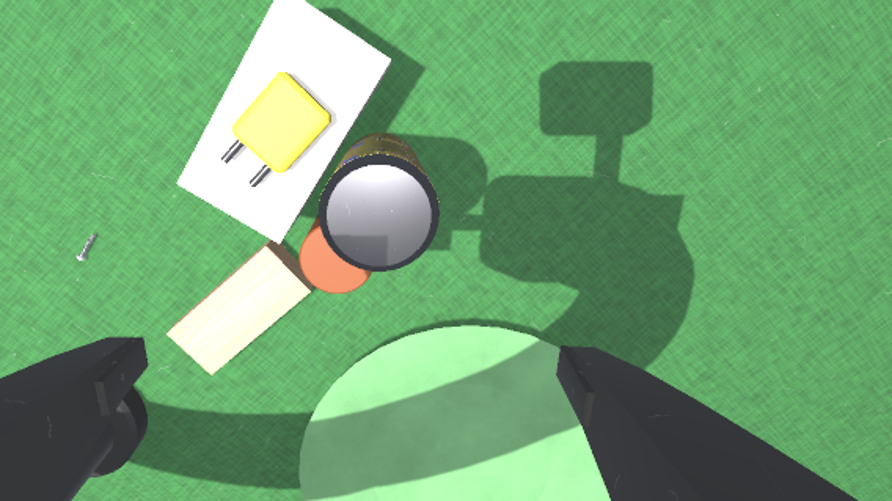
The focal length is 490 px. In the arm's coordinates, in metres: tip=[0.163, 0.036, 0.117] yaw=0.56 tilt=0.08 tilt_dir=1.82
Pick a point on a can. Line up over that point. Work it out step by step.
Can: at (379, 204)
Spot straight below the gripper: (364, 245)
Gap right in the picture ≈ 0.006 m
Gap up in the picture ≈ 0.019 m
Picture right, in the arm's axes = (cos(yaw), sin(yaw)) = (cos(0.56), sin(0.56)) = (0.847, 0.531)
Picture up, in the arm's axes = (-sin(yaw), cos(yaw)) = (-0.531, 0.847)
Move = gap right × picture right + gap up × picture up = 0.006 × (0.847, 0.531) + 0.019 × (-0.531, 0.847) = (-0.005, 0.019) m
New position = tip + move = (0.163, 0.036) + (-0.005, 0.019) = (0.158, 0.055) m
Distance to move = √((-0.005)² + 0.019²) = 0.01965 m
Lined up already (within 0.02 m)? 0.01965 < 0.02, so yes
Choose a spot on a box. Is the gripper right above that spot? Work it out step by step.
Box: at (324, 76)
Spot straight below the gripper: (364, 245)
Gap right in the picture ≈ -0.024 m
Gap up in the picture ≈ 0.073 m
Picture right, in the arm's axes = (cos(yaw), sin(yaw)) = (cos(0.56), sin(0.56)) = (0.847, 0.531)
Picture up, in the arm's axes = (-sin(yaw), cos(yaw)) = (-0.531, 0.847)
Move = gap right × picture right + gap up × picture up = -0.024 × (0.847, 0.531) + 0.073 × (-0.531, 0.847) = (-0.059, 0.049) m
New position = tip + move = (0.163, 0.036) + (-0.059, 0.049) = (0.104, 0.085) m
Distance to move = √((-0.059)² + 0.049²) = 0.077 m
Lined up (within 0.02 m)? 0.077 ≥ 0.02, so no
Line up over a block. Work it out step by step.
Block: at (241, 307)
Spot straight below the gripper: (364, 245)
Gap right in the picture ≈ -0.090 m
Gap up in the picture ≈ -0.079 m
Picture right, in the arm's axes = (cos(yaw), sin(yaw)) = (cos(0.56), sin(0.56)) = (0.847, 0.531)
Picture up, in the arm's axes = (-sin(yaw), cos(yaw)) = (-0.531, 0.847)
Move = gap right × picture right + gap up × picture up = -0.090 × (0.847, 0.531) + (-0.079) × (-0.531, 0.847) = (-0.034, -0.115) m
New position = tip + move = (0.163, 0.036) + (-0.034, -0.115) = (0.129, -0.079) m
Distance to move = √((-0.034)² + (-0.115)²) = 0.120 m
Lined up already (within 0.02 m)? 0.120 ≥ 0.02, so no
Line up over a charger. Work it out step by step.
Charger: at (278, 126)
Spot straight below the gripper: (364, 245)
Gap right in the picture ≈ -0.047 m
Gap up in the picture ≈ 0.048 m
Picture right, in the arm's axes = (cos(yaw), sin(yaw)) = (cos(0.56), sin(0.56)) = (0.847, 0.531)
Picture up, in the arm's axes = (-sin(yaw), cos(yaw)) = (-0.531, 0.847)
Move = gap right × picture right + gap up × picture up = -0.047 × (0.847, 0.531) + 0.048 × (-0.531, 0.847) = (-0.065, 0.016) m
New position = tip + move = (0.163, 0.036) + (-0.065, 0.016) = (0.098, 0.052) m
Distance to move = √((-0.065)² + 0.016²) = 0.067 m
Lined up already (within 0.02 m)? 0.067 ≥ 0.02, so no
